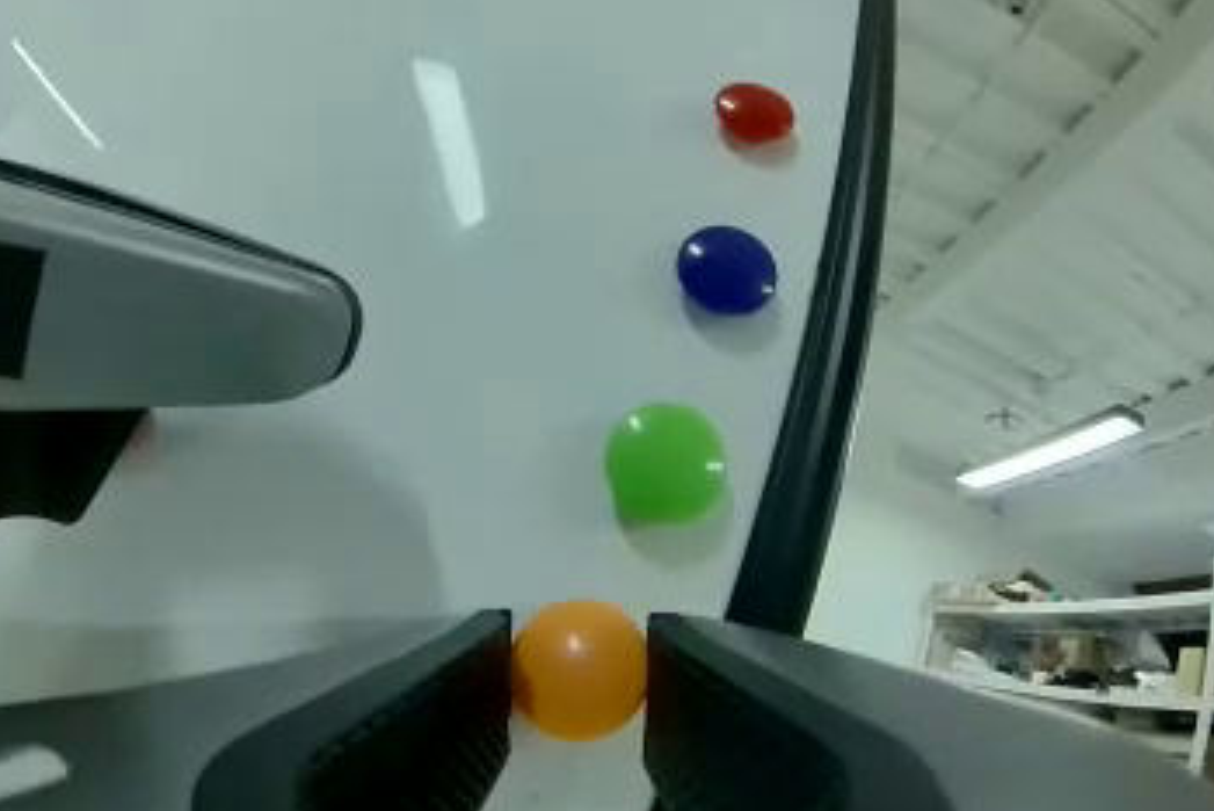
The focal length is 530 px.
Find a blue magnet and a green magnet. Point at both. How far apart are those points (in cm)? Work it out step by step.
Blue magnet: at (728, 269), depth ~ 14.1 cm
Green magnet: at (669, 468), depth ~ 11.7 cm
Offset in the image plane ~ 5.3 cm
Depth offset = 14.1 - 11.7 = 2.4 cm
Total distance = sqrt(offset in the image plane**2 + depth offset**2) = sqrt(5.3**2 + 2.4**2) = 5.8 cm
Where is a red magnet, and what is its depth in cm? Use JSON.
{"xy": [756, 113], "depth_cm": 16.9}
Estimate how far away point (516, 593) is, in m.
0.126
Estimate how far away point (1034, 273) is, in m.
1.616
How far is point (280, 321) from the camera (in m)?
0.094
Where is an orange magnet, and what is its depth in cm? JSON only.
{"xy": [579, 666], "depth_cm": 9.9}
